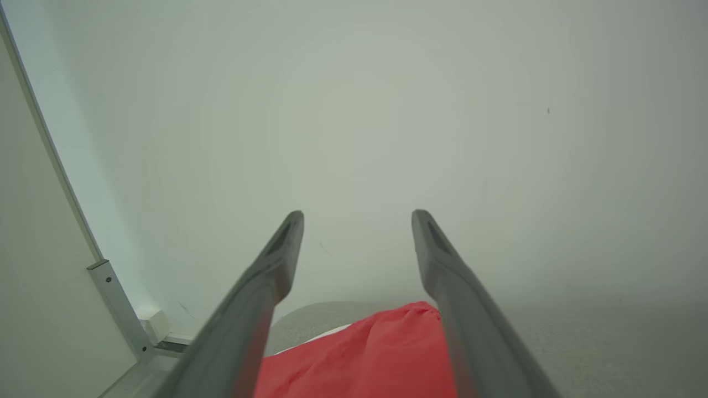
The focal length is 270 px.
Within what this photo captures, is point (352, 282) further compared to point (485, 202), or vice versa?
point (352, 282)

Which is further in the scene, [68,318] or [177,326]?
[177,326]

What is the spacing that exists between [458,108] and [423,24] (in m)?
0.143

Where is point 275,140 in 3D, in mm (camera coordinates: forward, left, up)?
(546, 163, 144)

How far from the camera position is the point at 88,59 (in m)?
0.596

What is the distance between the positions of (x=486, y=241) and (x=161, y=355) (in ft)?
3.118

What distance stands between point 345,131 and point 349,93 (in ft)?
0.219

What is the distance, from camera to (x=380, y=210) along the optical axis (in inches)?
20.98

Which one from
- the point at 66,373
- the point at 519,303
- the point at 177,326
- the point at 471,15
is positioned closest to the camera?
the point at 471,15

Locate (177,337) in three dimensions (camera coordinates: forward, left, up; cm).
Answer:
(83.3, 56.8, -40.4)

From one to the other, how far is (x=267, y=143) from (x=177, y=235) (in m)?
0.382

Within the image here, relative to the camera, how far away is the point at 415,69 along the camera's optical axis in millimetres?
439

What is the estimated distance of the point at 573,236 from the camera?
45.4 centimetres

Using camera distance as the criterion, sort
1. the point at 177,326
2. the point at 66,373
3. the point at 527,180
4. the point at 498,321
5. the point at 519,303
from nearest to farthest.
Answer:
1. the point at 498,321
2. the point at 527,180
3. the point at 519,303
4. the point at 66,373
5. the point at 177,326

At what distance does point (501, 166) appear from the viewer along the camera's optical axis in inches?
17.71

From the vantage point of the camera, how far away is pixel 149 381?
0.736m

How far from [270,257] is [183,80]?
2.110 feet

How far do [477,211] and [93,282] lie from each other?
92.2 cm

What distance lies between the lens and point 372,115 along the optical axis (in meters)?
0.480

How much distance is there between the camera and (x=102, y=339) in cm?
65.8

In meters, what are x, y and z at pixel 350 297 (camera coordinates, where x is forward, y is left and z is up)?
(0.618, 0.011, -0.200)

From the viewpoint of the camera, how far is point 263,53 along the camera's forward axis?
1.609 feet

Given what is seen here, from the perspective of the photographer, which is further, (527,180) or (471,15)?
(527,180)
